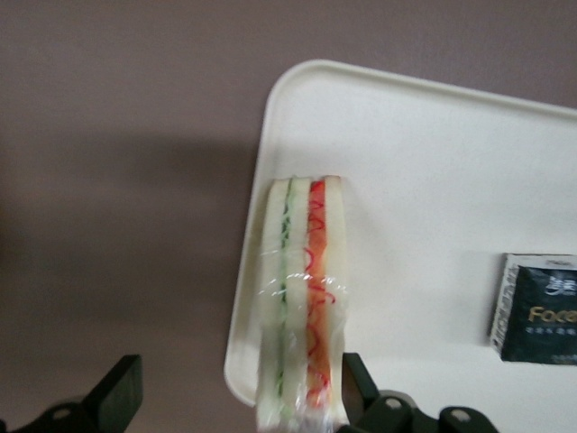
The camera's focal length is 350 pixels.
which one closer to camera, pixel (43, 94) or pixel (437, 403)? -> pixel (43, 94)
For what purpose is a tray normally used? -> Carrying or serving items
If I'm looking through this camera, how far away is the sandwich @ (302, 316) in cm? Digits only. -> 17.8
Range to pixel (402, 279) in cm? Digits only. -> 26.2
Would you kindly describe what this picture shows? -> The picture shows a wrapped sandwich and a small dark packet with a pale tray on a brownish-grey surface, with black gripper fingers visible at the bottom edge.
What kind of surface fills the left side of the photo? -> It is a plain, brownish-grey surface.
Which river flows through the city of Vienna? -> The Danube
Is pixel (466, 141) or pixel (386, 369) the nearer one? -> pixel (466, 141)
